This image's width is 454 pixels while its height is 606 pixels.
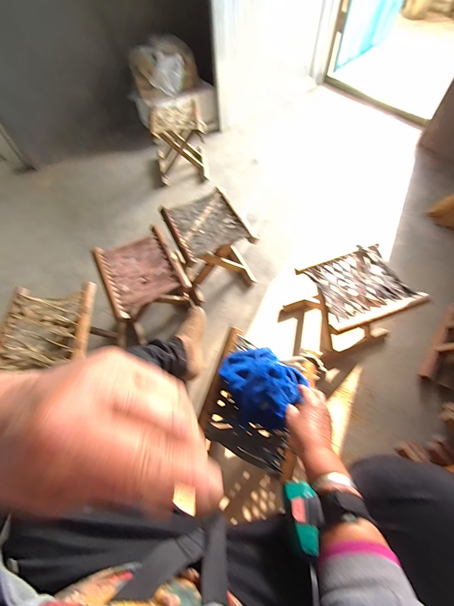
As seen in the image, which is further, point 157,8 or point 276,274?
point 157,8

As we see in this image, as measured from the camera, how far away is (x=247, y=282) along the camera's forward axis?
101.2cm

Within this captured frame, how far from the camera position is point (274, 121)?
5.192 feet

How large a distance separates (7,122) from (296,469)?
185.3 centimetres

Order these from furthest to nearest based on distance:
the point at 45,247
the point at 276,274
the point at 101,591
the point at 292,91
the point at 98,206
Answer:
1. the point at 292,91
2. the point at 98,206
3. the point at 45,247
4. the point at 276,274
5. the point at 101,591

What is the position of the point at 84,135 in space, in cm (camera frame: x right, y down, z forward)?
(-77.9, -91.7, 144.2)

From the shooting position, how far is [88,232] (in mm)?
1237

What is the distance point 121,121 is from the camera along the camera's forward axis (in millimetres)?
1446

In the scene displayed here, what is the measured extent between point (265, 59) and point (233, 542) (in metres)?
2.014

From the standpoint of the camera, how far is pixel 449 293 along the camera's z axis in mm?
930

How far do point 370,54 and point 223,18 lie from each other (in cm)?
108.7

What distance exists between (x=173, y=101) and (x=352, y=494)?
161.6 centimetres

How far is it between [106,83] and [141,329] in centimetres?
133.2

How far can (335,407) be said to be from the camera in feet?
2.536

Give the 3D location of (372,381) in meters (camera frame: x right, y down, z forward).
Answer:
(0.459, 0.247, 0.831)

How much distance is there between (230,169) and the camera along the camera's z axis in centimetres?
136.5

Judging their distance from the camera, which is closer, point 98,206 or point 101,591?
point 101,591

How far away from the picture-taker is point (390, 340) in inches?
34.00

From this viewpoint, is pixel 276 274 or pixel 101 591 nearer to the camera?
pixel 101 591

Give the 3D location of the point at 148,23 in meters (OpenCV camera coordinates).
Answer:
(-0.383, -1.362, 1.285)

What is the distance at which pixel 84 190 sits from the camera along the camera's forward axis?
1.244 m

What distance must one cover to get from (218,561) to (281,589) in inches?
3.27

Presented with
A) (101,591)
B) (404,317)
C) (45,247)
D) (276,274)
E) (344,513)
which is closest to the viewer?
(101,591)
